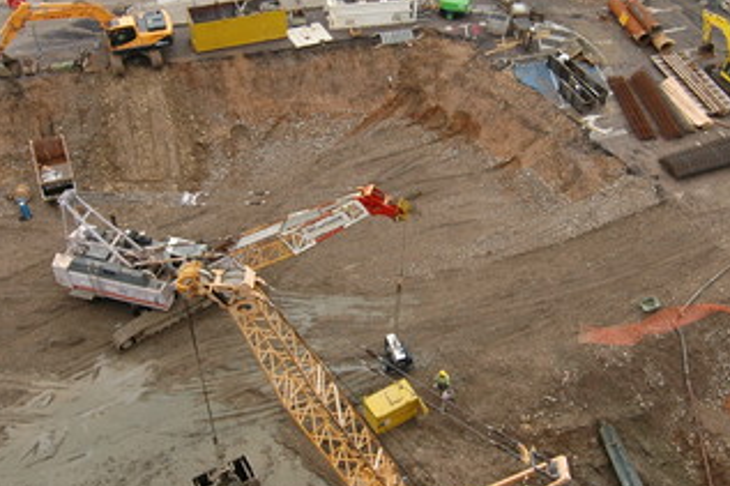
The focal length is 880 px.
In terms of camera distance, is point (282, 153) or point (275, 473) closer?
point (275, 473)

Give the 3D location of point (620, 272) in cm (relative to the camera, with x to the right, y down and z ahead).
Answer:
(1042, 120, 3580)

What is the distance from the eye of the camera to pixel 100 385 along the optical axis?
33243mm

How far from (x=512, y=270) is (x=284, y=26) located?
1856 cm

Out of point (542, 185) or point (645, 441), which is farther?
point (542, 185)

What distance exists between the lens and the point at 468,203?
3941 cm

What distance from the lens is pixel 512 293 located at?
1394 inches

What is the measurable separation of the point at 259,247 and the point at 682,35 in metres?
27.9

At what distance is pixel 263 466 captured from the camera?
31.0 meters

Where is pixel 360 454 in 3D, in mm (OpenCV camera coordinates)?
(-128, 6627, 28059)

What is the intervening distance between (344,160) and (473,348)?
12.5 m

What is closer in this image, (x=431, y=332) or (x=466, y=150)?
(x=431, y=332)

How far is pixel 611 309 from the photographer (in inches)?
1366

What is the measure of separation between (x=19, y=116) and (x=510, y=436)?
90.5 feet

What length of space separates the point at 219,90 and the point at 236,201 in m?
7.55

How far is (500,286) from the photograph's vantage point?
35.6 metres

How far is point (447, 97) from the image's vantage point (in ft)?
145

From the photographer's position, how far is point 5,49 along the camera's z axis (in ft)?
144

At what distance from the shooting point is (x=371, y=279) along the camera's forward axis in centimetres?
3643

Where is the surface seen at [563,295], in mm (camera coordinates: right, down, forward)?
(7919, 2088, 35175)

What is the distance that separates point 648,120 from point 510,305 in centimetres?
1277
